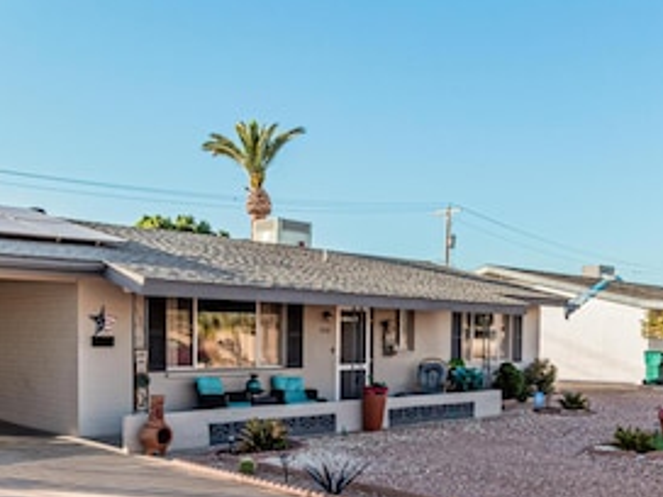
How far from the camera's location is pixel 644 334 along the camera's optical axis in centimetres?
2495

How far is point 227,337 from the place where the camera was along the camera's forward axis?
41.3ft

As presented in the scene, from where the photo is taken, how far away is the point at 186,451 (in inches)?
399

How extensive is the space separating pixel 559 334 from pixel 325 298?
17.6 m

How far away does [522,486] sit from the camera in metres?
8.80

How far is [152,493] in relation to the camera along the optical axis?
23.2ft

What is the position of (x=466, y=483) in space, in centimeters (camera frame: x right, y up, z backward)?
(172, -304, -879)

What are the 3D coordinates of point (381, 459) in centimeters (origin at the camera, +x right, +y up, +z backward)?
(73, -314, -1013)

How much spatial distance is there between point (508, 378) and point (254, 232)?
8061mm

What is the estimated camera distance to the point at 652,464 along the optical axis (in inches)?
409

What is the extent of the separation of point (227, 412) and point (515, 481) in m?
4.49

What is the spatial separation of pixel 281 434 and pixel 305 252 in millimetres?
8162

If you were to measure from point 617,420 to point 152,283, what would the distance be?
1077cm

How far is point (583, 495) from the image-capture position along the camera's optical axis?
27.4 feet

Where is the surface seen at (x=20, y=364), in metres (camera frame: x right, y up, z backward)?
(-5.33, -2.01, -11.74)

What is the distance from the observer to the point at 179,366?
11813mm

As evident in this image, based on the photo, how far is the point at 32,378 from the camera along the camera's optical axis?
450 inches
